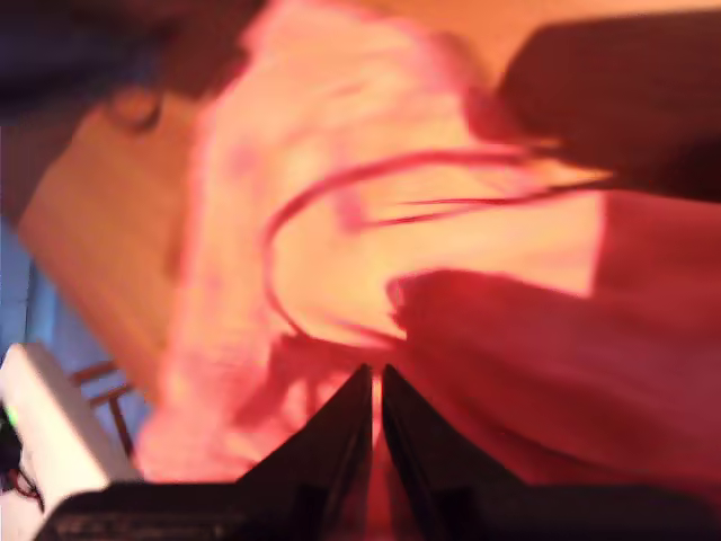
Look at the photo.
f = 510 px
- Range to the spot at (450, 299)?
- About 174 millimetres.
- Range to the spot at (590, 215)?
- About 143 millimetres.
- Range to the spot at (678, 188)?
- About 129 millimetres.
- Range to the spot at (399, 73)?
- About 176 millimetres.
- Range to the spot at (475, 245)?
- About 166 millimetres.
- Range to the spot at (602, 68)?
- About 137 millimetres.
